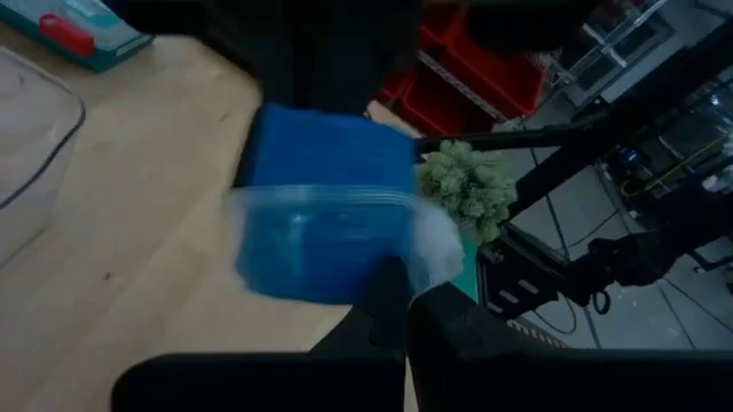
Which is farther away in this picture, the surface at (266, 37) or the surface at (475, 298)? the surface at (475, 298)
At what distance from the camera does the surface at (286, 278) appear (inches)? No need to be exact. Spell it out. four inches
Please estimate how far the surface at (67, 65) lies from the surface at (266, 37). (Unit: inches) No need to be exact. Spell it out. fifteen inches
